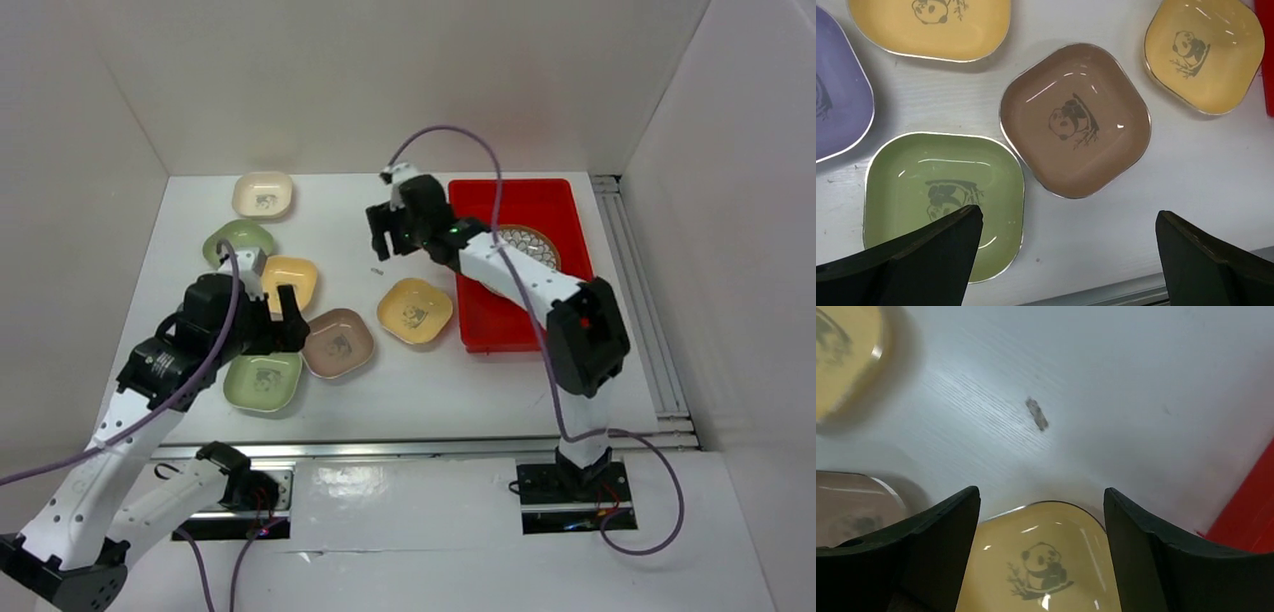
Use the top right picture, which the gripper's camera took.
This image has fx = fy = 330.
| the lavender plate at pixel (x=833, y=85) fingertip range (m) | 0.300 |
